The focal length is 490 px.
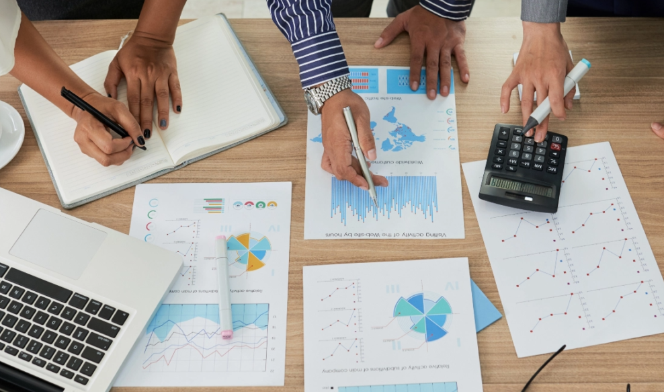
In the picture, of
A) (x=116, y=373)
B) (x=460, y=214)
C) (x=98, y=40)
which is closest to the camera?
(x=116, y=373)

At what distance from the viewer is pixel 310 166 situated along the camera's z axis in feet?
2.89

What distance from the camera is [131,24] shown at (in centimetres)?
103

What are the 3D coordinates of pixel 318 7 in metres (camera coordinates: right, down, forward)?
(-0.02, -0.33, 0.86)

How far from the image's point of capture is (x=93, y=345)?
709mm

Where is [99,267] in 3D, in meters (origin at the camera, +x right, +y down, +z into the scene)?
(-0.37, 0.11, 0.76)

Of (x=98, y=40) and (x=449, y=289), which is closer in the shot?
(x=449, y=289)

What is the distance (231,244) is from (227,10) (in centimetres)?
162

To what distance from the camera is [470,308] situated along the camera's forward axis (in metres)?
0.75

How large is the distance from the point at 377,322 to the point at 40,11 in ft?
3.59

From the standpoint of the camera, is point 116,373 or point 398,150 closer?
point 116,373

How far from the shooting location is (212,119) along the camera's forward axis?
91 centimetres

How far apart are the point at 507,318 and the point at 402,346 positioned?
6.7 inches

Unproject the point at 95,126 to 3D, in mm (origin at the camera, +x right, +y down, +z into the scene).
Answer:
(-412, -122, 847)

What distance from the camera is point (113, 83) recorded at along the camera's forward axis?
933 mm

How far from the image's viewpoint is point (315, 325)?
750 millimetres

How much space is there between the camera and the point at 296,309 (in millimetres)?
763

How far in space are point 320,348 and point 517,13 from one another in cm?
189

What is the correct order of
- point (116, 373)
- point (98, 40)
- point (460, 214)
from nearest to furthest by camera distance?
point (116, 373)
point (460, 214)
point (98, 40)

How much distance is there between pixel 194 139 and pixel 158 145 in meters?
0.07

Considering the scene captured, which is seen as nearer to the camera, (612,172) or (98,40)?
(612,172)

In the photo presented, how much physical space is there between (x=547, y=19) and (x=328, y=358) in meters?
0.72

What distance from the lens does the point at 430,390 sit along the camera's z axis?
704mm
